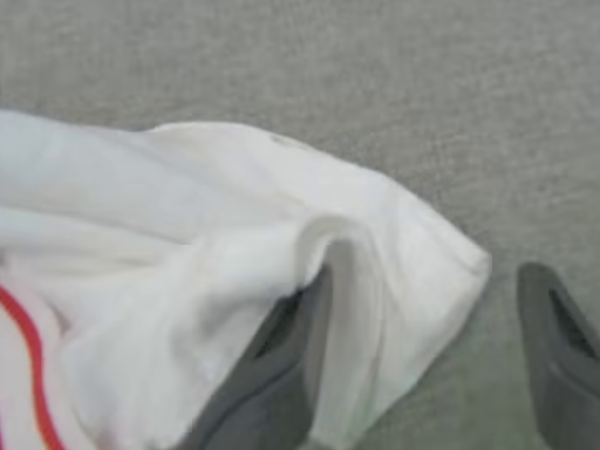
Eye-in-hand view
estimated 3D distance, pixel column 463, row 354 to pixel column 551, row 365 ... 3.8 centimetres
pixel column 391, row 272 to pixel column 420, row 150 dist ... 3.2 centimetres
farther from viewpoint pixel column 551, row 365 vs pixel column 579, row 46 ... pixel column 579, row 46
sensor-to-pixel column 420, row 150 distance ... 13.2 centimetres
